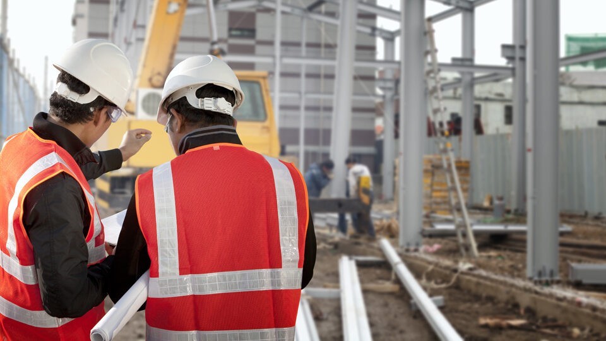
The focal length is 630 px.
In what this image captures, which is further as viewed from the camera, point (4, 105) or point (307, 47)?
point (307, 47)

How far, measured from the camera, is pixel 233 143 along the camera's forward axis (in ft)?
6.39

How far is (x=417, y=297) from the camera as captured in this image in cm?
637

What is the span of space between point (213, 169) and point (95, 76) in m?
0.59

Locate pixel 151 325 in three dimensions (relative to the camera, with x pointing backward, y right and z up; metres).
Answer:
(-1.82, -0.44, -0.45)

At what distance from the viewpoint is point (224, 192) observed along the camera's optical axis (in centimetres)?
181

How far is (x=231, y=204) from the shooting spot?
181cm

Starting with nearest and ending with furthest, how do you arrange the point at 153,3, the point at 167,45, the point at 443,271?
the point at 443,271 < the point at 167,45 < the point at 153,3

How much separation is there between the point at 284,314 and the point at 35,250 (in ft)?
2.43

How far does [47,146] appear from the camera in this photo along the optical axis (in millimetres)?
1952

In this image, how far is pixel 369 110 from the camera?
2983 centimetres

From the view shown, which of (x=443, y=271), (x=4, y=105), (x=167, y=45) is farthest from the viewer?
(x=4, y=105)

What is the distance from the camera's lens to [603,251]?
384 inches

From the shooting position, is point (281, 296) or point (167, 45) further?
point (167, 45)

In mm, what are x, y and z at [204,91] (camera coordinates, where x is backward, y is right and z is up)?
(-2021, -317, 253)

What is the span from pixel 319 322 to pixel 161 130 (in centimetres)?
472

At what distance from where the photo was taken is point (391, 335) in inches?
228

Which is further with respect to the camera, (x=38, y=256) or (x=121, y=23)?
(x=121, y=23)

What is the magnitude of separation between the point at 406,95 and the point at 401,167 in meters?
1.11

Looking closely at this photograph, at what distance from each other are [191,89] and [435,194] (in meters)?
13.7

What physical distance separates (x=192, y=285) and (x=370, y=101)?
28.8m

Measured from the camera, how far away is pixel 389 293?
7.63 metres

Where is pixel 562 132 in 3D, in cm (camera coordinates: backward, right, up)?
(-1628, 675, 98)
